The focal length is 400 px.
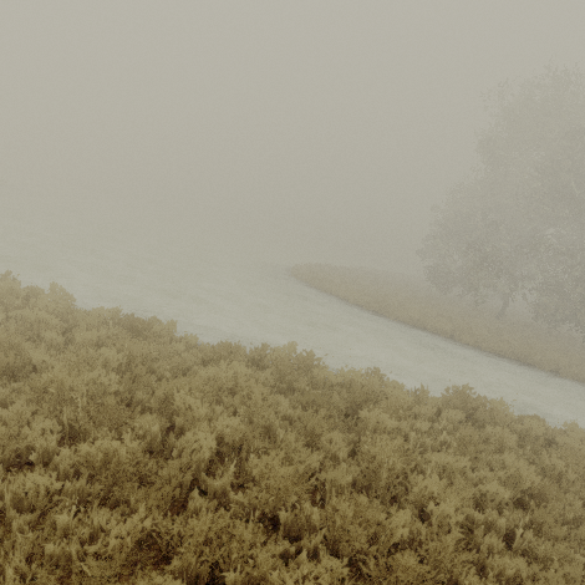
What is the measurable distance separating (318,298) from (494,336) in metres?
8.88

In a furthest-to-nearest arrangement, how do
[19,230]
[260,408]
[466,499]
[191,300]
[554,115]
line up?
[554,115] > [19,230] > [191,300] > [260,408] > [466,499]

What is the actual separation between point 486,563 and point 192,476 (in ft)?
11.8

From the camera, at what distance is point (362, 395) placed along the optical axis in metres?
7.65

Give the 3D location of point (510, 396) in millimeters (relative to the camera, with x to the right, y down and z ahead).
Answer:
(7020, 3396, 12710)

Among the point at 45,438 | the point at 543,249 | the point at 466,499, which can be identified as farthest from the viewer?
the point at 543,249

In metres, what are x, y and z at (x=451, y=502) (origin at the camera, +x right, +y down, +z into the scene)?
(2.09, 2.78, 5.07)

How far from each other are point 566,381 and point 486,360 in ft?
11.1

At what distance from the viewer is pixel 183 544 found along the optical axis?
3467 mm

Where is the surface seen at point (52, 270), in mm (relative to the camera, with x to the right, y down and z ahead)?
(-8491, -711, 14048)

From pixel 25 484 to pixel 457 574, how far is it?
4.51 meters

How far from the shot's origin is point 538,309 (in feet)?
84.9

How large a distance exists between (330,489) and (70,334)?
6.32m

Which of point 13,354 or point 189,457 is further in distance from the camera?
point 13,354

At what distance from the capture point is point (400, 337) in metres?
16.9

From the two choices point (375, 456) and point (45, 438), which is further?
point (375, 456)

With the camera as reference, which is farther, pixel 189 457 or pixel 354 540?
pixel 189 457

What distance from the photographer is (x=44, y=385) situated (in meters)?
5.18

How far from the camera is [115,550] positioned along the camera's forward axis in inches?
123

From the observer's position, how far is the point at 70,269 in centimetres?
1491

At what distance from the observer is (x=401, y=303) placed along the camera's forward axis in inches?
915
